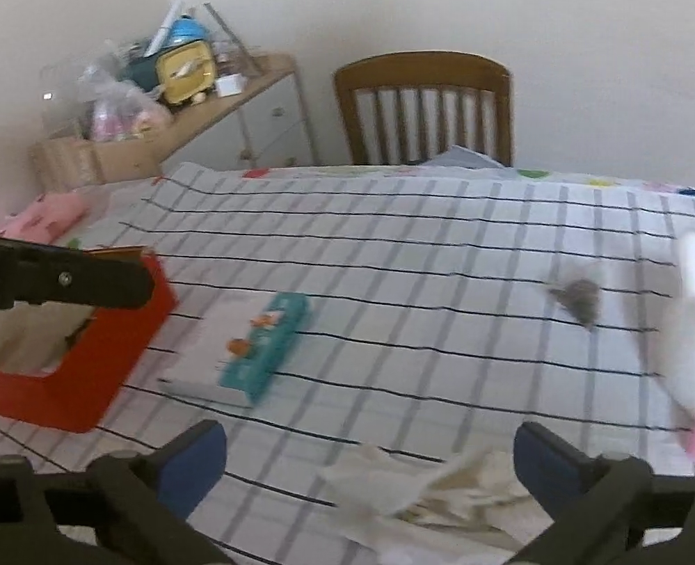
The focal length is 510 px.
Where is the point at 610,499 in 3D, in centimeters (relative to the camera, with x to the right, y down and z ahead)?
(4.2, 3.5, 7.0)

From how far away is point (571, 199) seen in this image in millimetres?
519

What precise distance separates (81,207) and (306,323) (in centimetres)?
53.7

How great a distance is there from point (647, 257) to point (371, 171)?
363mm

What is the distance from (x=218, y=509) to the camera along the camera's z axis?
299 millimetres

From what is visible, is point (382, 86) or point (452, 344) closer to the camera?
point (452, 344)

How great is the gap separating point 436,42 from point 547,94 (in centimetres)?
29.6

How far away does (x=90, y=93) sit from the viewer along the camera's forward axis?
0.856 metres

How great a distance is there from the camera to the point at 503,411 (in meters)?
0.320

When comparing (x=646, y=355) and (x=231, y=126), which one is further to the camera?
(x=231, y=126)

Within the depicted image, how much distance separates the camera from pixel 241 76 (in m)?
1.131

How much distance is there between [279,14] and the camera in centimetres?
122.8

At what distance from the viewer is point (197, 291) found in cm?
51.6

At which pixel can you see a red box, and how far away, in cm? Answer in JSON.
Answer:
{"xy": [71, 362], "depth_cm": 36.1}

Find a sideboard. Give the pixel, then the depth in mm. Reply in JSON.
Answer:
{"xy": [189, 126], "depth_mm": 982}

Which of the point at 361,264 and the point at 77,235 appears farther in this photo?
the point at 77,235

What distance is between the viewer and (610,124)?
43.70 inches

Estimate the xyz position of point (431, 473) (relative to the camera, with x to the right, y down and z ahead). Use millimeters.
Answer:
(45, 104, 267)

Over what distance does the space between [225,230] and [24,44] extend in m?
0.769
